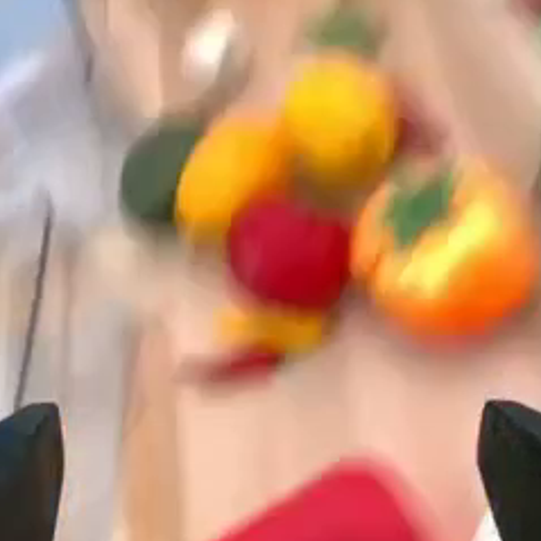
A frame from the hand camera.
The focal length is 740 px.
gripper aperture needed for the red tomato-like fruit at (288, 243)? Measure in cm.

approx. 5.9 centimeters

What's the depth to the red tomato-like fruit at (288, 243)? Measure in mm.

approx. 337 millimeters

